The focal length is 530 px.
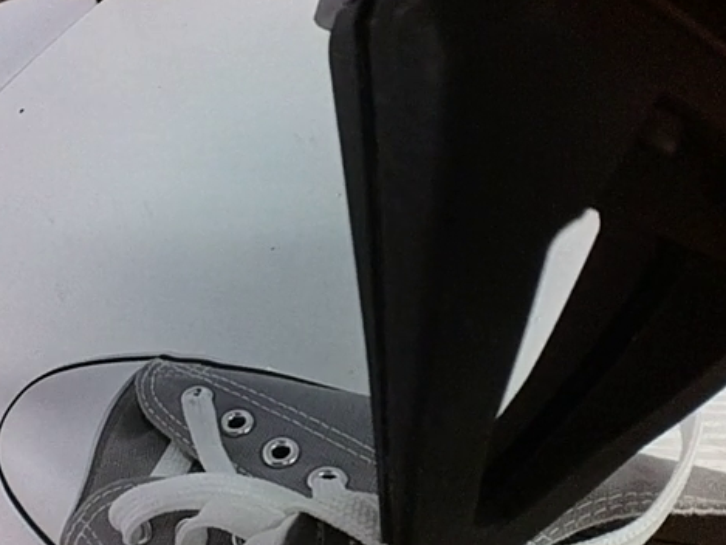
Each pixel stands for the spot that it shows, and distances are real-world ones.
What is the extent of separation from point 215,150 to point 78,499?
0.209 m

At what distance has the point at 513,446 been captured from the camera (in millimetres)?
72

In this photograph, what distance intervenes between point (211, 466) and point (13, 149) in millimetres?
352

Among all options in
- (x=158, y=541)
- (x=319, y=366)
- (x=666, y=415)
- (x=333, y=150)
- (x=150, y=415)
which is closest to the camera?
(x=666, y=415)

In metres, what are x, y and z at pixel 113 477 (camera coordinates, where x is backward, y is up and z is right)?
(-0.127, -0.057, -0.068)

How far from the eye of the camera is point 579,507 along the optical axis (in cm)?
9.4

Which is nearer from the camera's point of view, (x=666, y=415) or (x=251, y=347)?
(x=666, y=415)

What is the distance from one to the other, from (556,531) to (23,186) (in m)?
0.359

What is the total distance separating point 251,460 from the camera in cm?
12.3

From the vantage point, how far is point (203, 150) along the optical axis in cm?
28.7

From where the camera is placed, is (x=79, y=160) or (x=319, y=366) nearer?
(x=319, y=366)

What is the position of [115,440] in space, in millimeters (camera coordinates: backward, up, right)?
(-136, -49, -71)

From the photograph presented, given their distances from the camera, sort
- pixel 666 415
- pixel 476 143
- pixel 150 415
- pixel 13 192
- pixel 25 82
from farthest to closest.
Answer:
1. pixel 25 82
2. pixel 13 192
3. pixel 150 415
4. pixel 666 415
5. pixel 476 143

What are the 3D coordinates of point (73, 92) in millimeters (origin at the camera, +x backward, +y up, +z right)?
(-377, 150, -241)

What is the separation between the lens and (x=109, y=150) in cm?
30.7

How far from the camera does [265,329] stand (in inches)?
8.16

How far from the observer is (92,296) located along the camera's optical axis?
23.2 centimetres

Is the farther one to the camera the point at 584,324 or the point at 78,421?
the point at 78,421

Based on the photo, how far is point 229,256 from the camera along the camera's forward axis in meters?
0.234

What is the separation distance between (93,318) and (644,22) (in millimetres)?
247

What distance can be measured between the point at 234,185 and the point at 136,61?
0.705 feet

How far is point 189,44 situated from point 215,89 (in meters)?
0.092

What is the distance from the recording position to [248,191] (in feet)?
0.850
